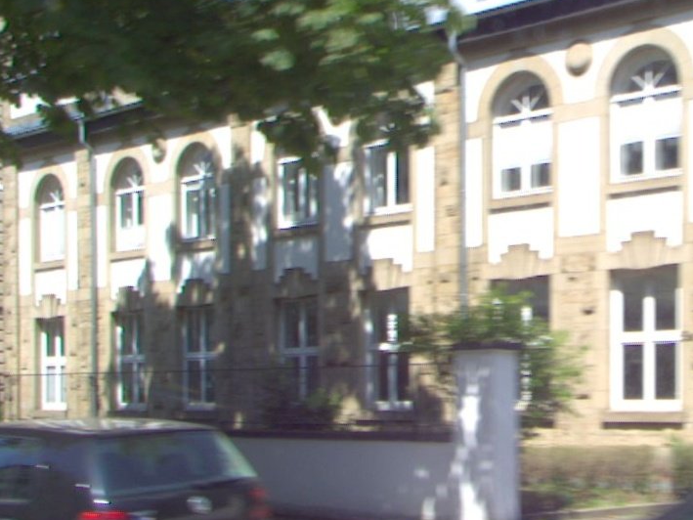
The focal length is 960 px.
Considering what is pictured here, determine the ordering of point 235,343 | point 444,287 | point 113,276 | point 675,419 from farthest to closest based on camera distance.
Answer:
1. point 113,276
2. point 235,343
3. point 444,287
4. point 675,419

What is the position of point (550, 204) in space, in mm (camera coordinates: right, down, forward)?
(3552, -958, 16633)

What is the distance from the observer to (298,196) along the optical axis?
2298 cm

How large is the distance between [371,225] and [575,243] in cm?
461

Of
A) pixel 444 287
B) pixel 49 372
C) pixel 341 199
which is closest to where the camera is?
pixel 444 287

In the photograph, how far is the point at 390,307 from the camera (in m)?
19.0

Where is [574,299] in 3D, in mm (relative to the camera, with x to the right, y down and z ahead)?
(3867, 607, 16071)

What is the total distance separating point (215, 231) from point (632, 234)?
35.3ft

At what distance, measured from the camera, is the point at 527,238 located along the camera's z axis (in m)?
16.9

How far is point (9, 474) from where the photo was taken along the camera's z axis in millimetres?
6989

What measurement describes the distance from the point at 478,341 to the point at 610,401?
18.4ft

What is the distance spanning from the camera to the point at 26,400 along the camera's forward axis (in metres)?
26.7

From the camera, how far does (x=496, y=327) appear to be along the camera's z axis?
1045 cm

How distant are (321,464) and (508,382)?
8.80 feet

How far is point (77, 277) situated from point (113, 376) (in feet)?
8.94

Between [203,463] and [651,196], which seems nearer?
[203,463]

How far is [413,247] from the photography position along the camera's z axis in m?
18.6

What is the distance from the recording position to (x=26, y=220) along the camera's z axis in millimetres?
27460

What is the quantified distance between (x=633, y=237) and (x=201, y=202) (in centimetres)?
1097

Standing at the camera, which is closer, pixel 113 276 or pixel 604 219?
pixel 604 219

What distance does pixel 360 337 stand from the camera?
63.3 ft

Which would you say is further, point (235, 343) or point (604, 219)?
point (235, 343)

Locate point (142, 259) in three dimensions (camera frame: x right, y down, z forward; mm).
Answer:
(-4664, 75, 24135)
